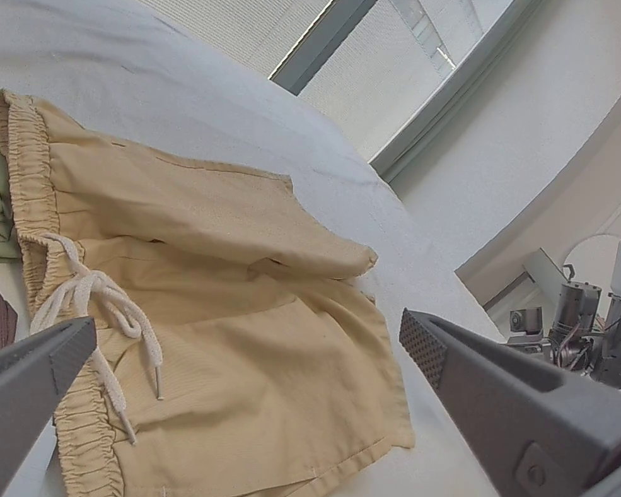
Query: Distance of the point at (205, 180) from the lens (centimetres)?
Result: 39.6cm
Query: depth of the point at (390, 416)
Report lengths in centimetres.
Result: 38.6cm
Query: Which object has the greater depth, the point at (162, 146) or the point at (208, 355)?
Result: the point at (162, 146)
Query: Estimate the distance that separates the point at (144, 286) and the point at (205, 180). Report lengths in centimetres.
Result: 20.5cm
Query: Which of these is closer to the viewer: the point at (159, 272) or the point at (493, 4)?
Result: the point at (159, 272)
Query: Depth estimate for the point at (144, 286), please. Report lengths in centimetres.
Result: 22.9cm
